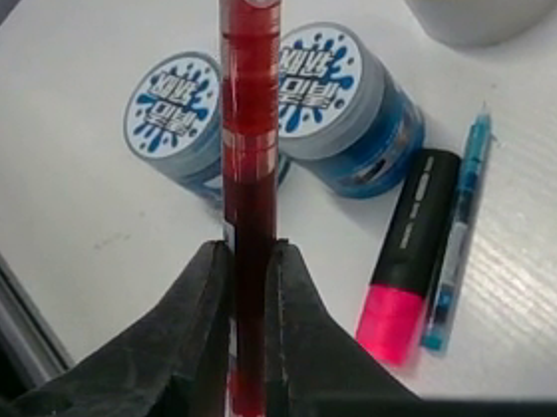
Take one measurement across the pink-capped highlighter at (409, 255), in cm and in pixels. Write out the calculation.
True size: about 2.6 cm
Edge pixels: (382, 248), (438, 263)
Size in the image = sqrt((438 - 382)^2 + (263 - 248)^2) = 58 px
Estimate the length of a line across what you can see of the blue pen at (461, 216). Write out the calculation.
True size: about 11.7 cm
Edge pixels: (431, 350), (485, 114)
Size in the image = sqrt((485 - 431)^2 + (350 - 114)^2) = 242 px
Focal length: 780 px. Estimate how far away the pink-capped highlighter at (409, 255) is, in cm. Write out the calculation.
Distance = focal length * true size / size in the image = 780 * 2.6 / 58 = 35.0 cm
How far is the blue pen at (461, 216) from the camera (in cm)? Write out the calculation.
Distance = focal length * true size / size in the image = 780 * 11.7 / 242 = 37.7 cm
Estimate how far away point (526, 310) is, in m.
0.334
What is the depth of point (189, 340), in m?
0.095
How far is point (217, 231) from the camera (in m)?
0.441
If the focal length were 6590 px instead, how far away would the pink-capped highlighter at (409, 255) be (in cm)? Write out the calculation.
Distance = focal length * true size / size in the image = 6590 * 2.6 / 58 = 295.4 cm
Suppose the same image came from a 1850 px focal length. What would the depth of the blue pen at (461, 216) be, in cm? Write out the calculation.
Distance = focal length * true size / size in the image = 1850 * 11.7 / 242 = 89.4 cm
